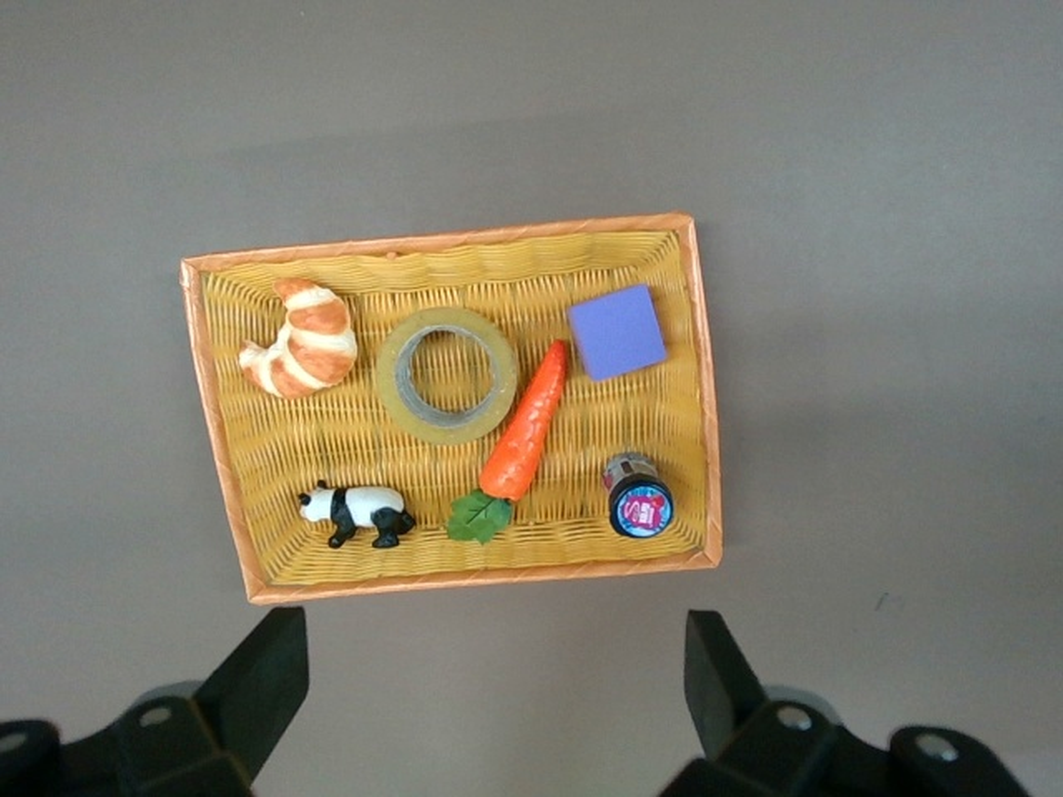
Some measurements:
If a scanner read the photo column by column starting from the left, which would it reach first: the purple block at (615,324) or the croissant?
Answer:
The croissant
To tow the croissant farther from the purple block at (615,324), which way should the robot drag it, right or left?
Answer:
Left
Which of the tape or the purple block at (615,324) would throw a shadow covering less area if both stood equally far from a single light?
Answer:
The purple block
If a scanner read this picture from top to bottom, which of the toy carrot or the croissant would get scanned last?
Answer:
The toy carrot
